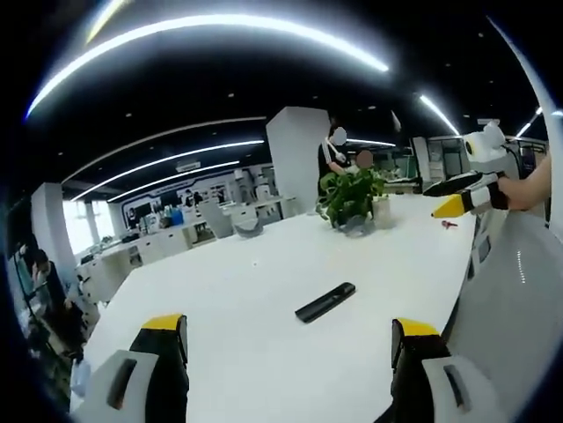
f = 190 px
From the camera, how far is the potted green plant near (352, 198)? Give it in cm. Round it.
82 centimetres
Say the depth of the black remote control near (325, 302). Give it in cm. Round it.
37 centimetres
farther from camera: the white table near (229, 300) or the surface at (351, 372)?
the white table near (229, 300)
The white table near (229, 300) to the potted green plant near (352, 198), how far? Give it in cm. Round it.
66 centimetres
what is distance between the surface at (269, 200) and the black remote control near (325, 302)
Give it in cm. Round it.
319 centimetres
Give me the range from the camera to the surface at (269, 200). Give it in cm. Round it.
345 centimetres
